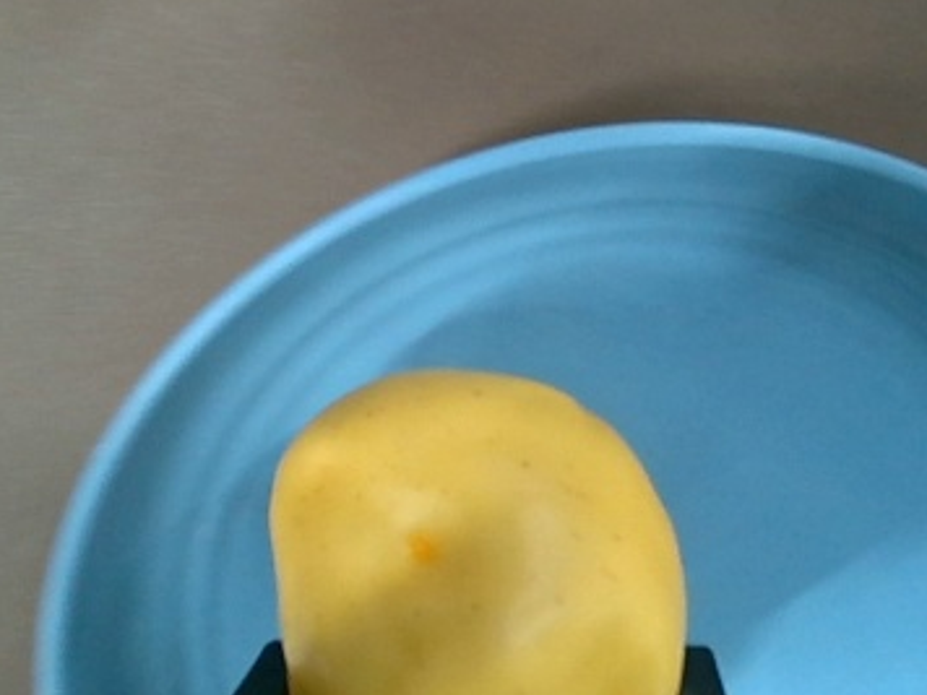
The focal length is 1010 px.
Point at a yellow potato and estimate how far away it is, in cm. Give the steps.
Pixel: (483, 597)
Edge pixels: (290, 659), (680, 659)
Apparent span = 680 - 290 = 390 px
Real span ~ 5.4 cm
Distance = focal length * real span / apparent span = 1010 * 5.4 / 390 = 14.0 cm
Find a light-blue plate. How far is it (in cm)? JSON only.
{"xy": [923, 454], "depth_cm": 18.2}
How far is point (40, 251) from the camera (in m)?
0.168
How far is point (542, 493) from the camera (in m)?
0.137
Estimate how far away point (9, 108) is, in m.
0.161
